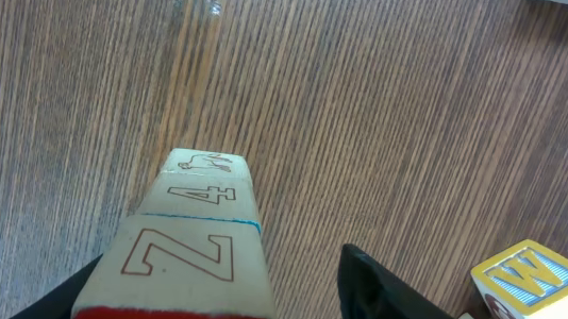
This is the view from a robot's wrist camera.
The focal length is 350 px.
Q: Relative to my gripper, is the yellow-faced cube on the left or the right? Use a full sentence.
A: Aligning the TCP with the yellow-faced cube requires a shift to the right.
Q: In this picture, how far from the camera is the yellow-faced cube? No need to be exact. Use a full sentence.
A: The camera is separated from the yellow-faced cube by 14 cm.
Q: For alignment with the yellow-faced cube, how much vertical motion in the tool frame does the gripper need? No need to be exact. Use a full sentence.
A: Viewed through the wrist-mounted camera, the yellow-faced cube is displaced vertically from the gripper's boresight by 4 cm down.
